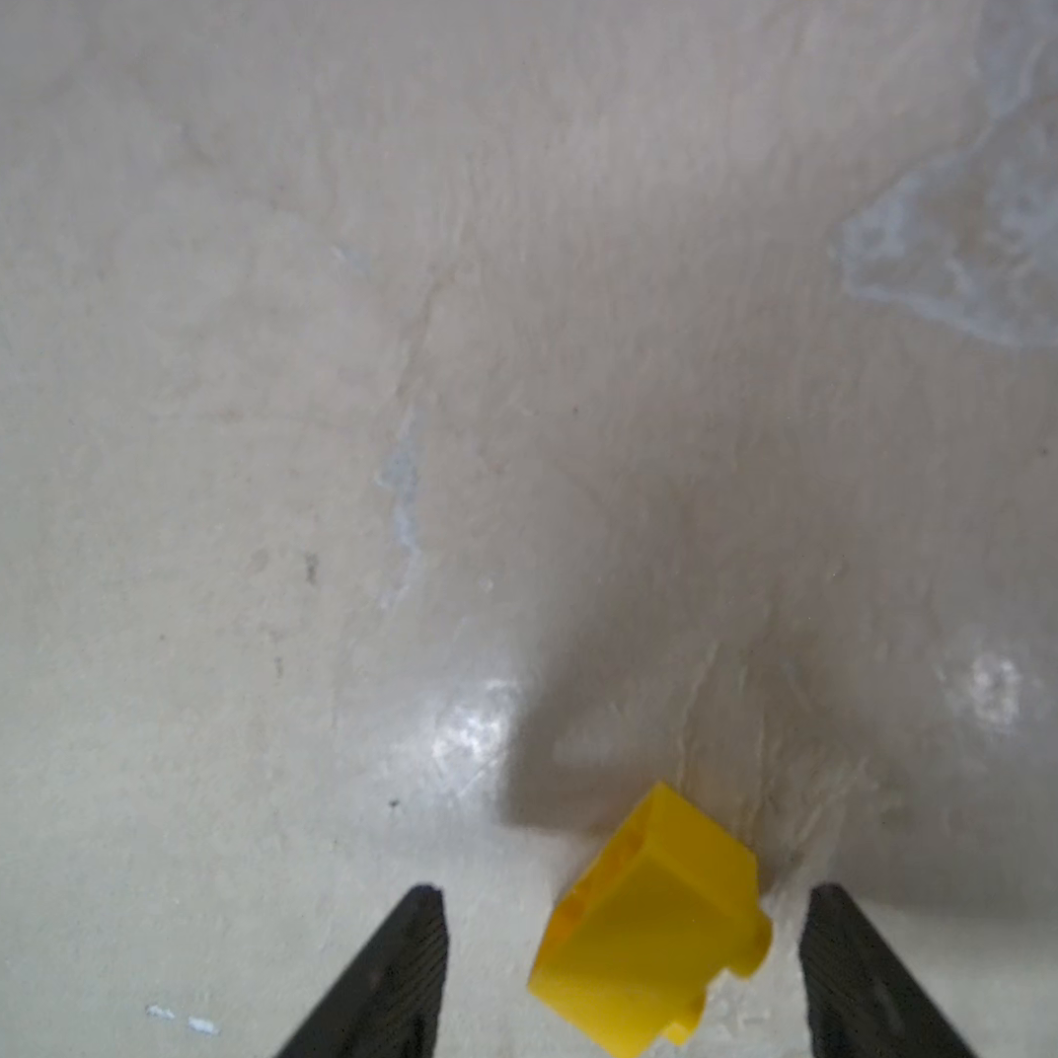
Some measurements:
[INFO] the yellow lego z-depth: 9.5 cm
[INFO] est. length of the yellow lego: 3.5 cm
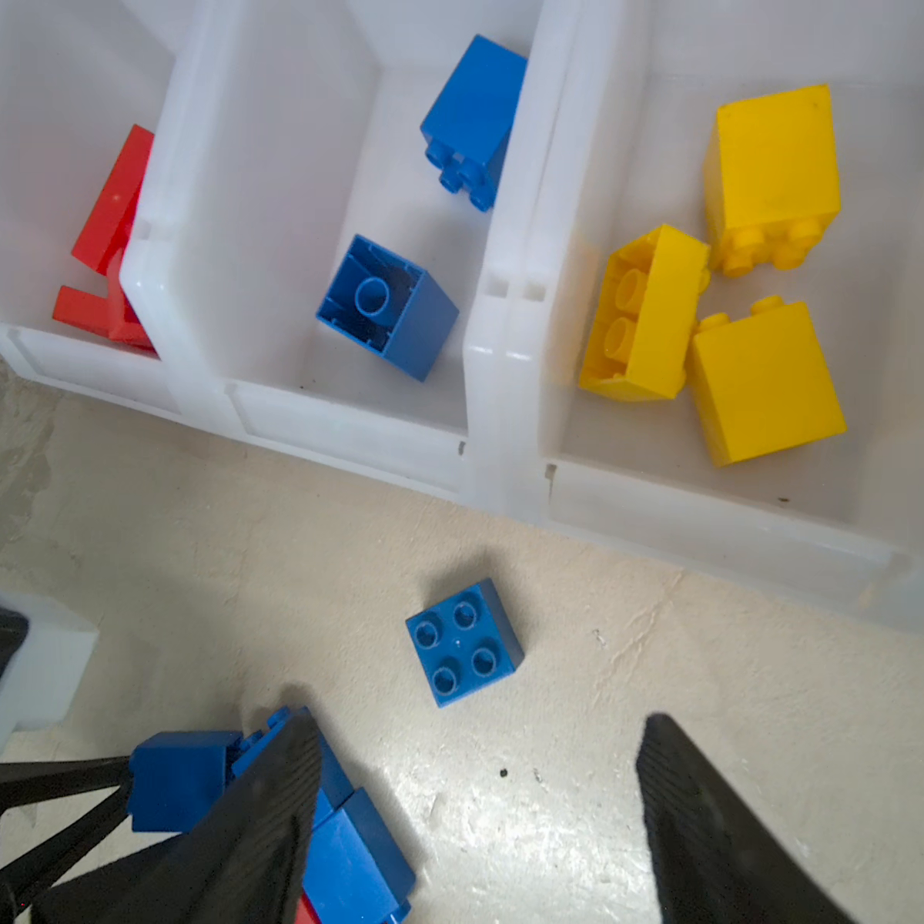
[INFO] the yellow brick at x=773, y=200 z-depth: 16.1 cm
